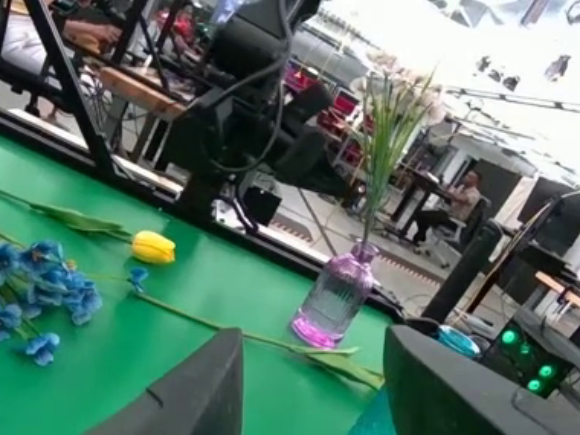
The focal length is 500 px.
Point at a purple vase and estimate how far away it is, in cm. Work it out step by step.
Location: (341, 290)
Edges: (316, 279), (359, 306)
Size in the image = √((359 - 316)² + (306 - 279)²) = 51 px
Actual size ≈ 5.8 cm
Distance = focal length × actual size / size in the image = 500 × 5.8 / 51 = 56.9 cm
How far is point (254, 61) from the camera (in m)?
0.512
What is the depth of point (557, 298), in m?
3.537
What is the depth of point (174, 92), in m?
2.222
